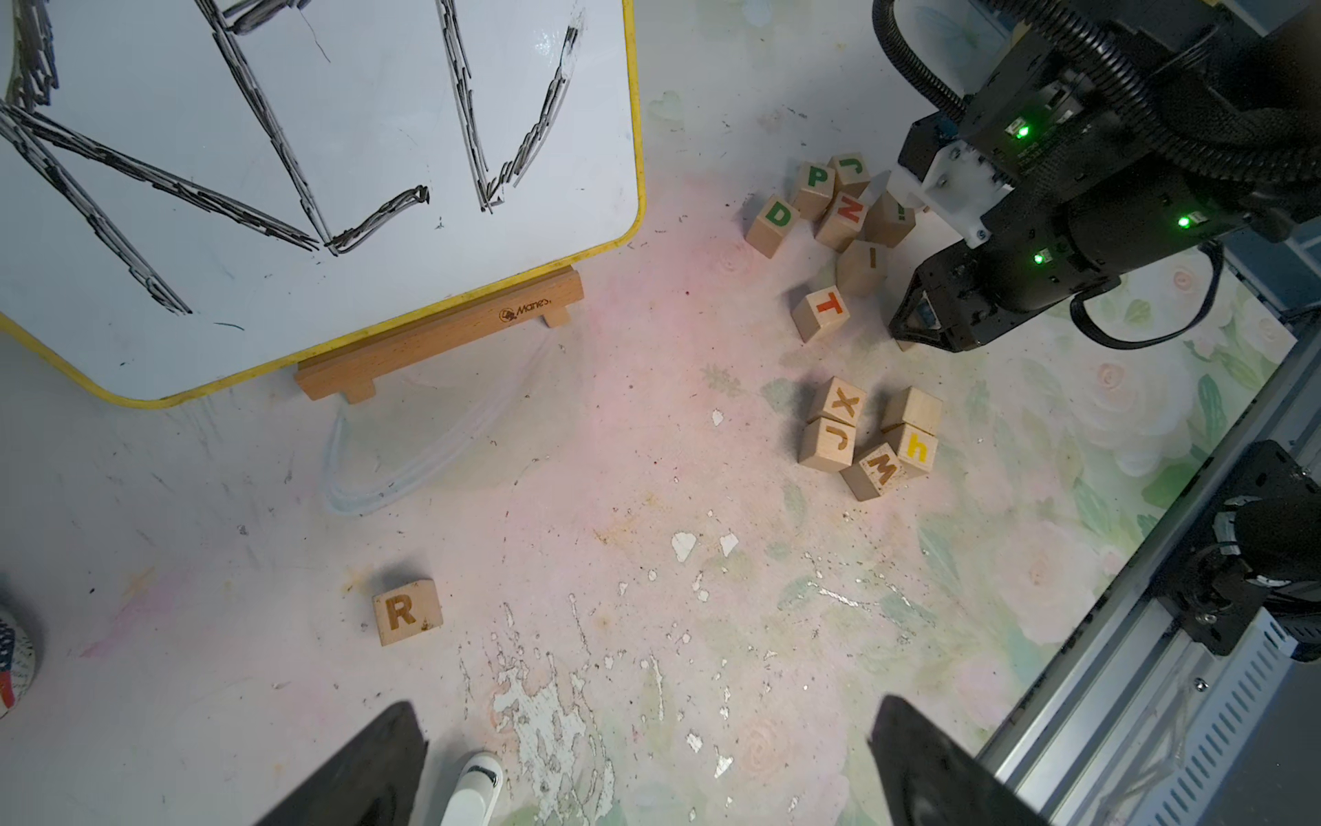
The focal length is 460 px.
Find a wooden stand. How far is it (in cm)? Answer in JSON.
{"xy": [341, 371], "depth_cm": 29.4}
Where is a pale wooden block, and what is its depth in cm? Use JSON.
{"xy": [819, 314], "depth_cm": 37.0}
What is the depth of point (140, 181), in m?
0.213
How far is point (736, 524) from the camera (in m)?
0.355
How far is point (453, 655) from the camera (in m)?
0.314
